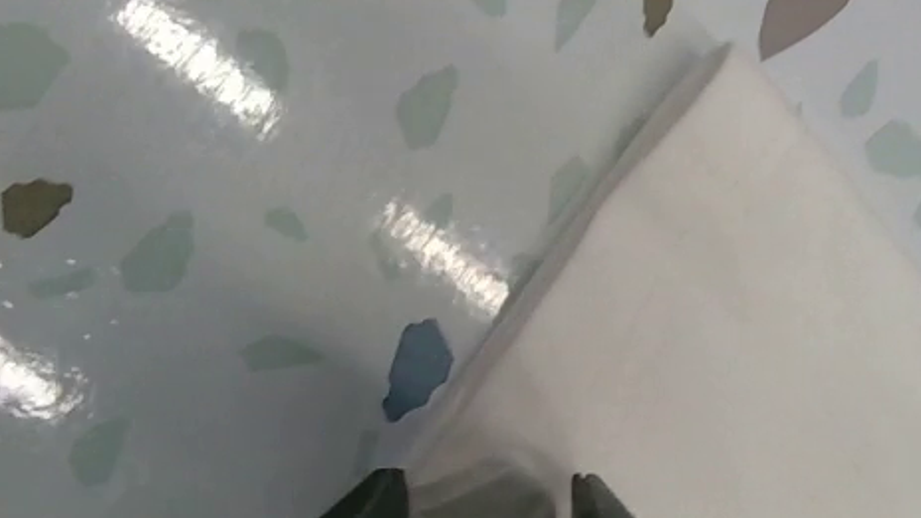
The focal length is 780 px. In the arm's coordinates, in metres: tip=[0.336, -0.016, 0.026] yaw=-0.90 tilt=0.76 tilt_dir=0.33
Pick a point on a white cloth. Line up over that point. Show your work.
White cloth: at (729, 350)
Spot straight below the gripper: (465, 467)
Offset right in the picture: about 0.063 m
Offset up in the picture: about 0.023 m
Picture right, in the arm's axes = (cos(yaw), sin(yaw)) = (cos(-0.90), sin(-0.90)) = (0.622, -0.783)
Picture up, in the arm's axes = (-sin(yaw), cos(yaw)) = (0.783, 0.622)
Move = offset right * picture right + offset up * picture up = 0.063 * (0.622, -0.783) + 0.023 * (0.783, 0.622) = (0.057, -0.035) m
Goal = tip + move = (0.336, -0.016) + (0.057, -0.035) = (0.393, -0.051) m
Distance to move = sqrt(0.057^2 + (-0.035)^2) = 0.067 m
Lined up already (within 0.02 m)? 0.067 >= 0.02, so no
